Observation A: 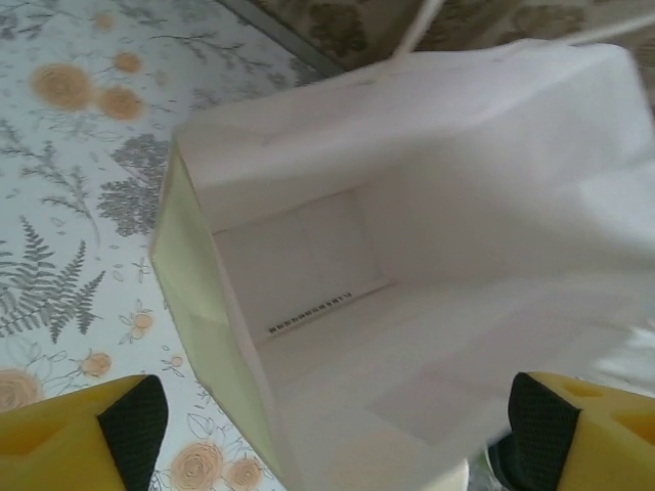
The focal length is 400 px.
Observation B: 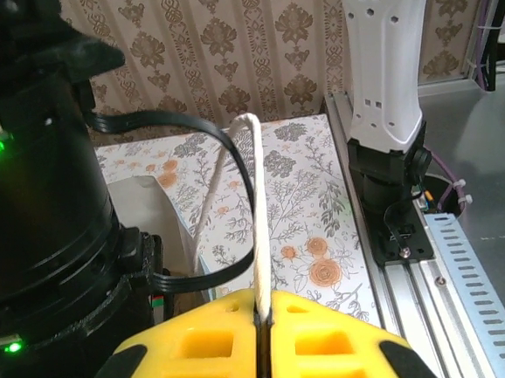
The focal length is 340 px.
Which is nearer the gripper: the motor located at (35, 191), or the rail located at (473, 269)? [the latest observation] motor
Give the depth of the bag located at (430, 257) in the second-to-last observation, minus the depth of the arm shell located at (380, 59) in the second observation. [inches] 2.9
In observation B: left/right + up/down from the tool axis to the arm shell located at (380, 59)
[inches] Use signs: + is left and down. (-4.0, -1.6)
